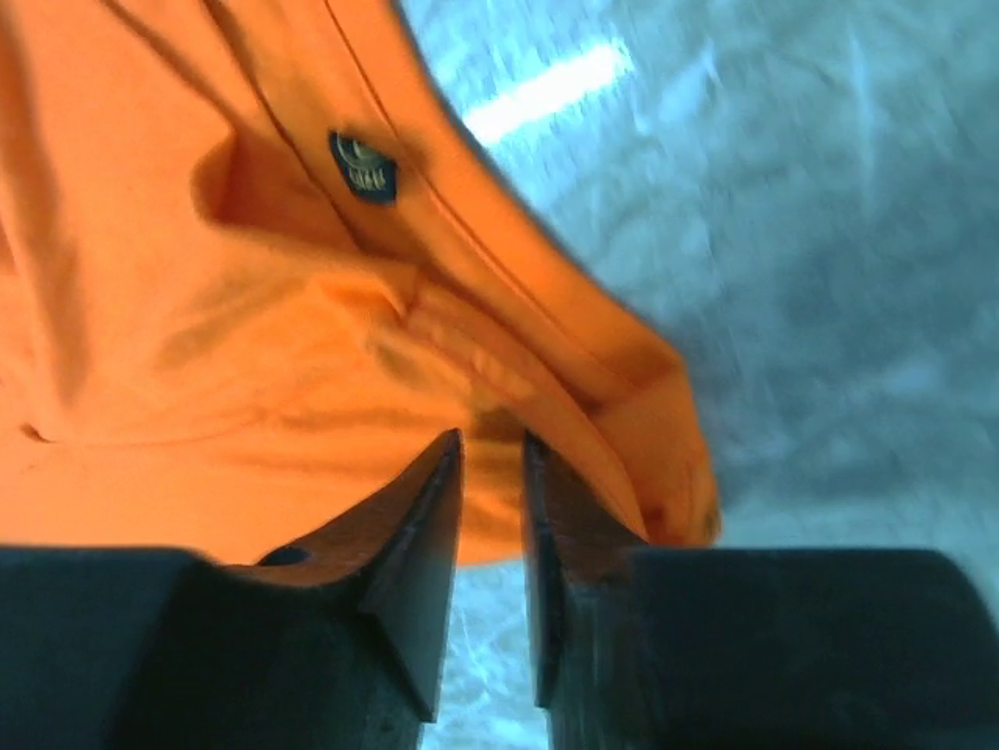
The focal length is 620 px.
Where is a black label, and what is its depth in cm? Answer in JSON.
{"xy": [369, 171], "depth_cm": 12.7}
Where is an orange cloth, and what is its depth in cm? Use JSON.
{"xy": [238, 339], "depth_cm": 16.3}
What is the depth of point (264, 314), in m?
0.16
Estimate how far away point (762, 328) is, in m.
0.12
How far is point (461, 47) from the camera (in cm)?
11.7
